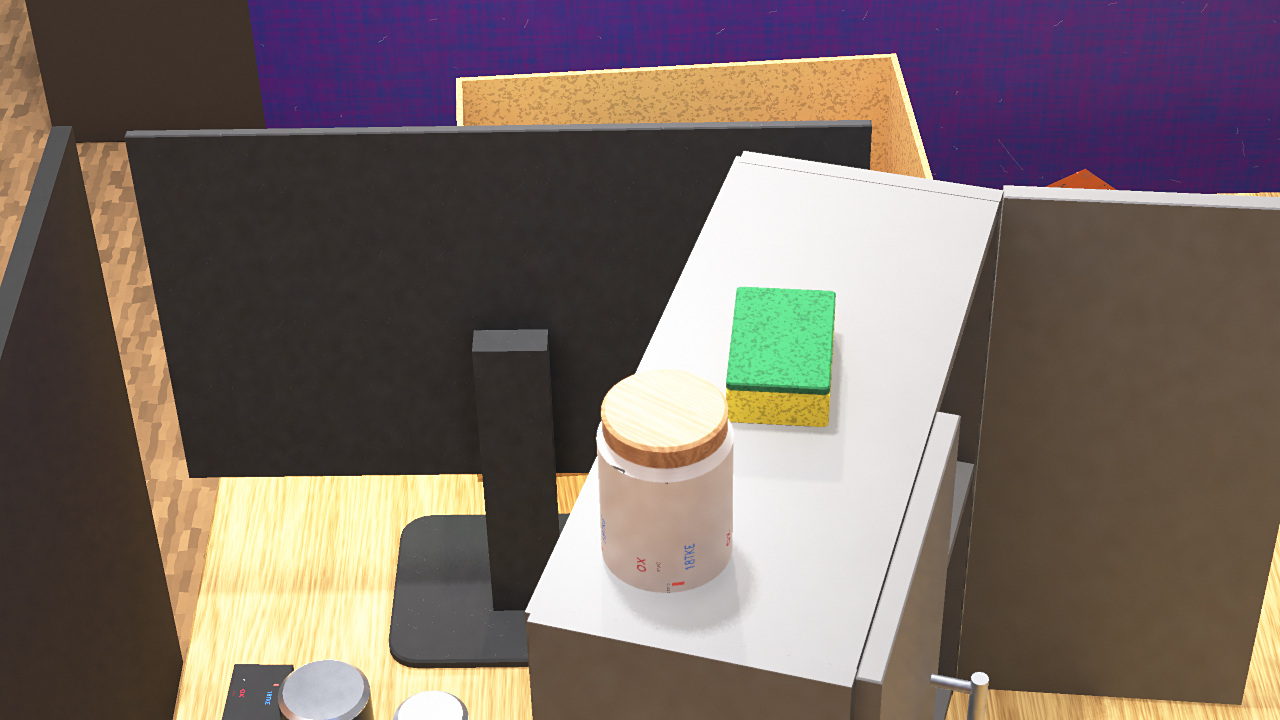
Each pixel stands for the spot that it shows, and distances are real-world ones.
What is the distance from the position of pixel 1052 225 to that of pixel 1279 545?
21.25 inches

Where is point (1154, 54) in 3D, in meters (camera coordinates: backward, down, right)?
(-2.364, -0.307, 0.517)

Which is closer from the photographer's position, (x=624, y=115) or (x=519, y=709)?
(x=519, y=709)

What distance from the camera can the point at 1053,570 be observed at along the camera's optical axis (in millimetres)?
1740

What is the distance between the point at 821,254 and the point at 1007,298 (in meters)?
0.166

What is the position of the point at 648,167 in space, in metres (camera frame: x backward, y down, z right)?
(-1.650, -0.135, 0.006)

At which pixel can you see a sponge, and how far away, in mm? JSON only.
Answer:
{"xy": [781, 356], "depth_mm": 1361}

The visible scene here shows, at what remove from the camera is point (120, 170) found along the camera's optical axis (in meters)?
3.544

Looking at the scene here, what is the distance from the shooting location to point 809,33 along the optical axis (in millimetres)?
2342

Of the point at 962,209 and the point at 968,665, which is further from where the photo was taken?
the point at 968,665

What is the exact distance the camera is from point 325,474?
1.836 m

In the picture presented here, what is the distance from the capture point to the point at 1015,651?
179.9 centimetres

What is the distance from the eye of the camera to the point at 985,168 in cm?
244.9

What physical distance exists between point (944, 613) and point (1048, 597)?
0.258 feet

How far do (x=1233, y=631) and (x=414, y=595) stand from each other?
64.5 centimetres

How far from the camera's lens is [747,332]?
4.524ft

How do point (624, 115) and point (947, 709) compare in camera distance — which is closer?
point (947, 709)

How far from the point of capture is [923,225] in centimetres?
151.0
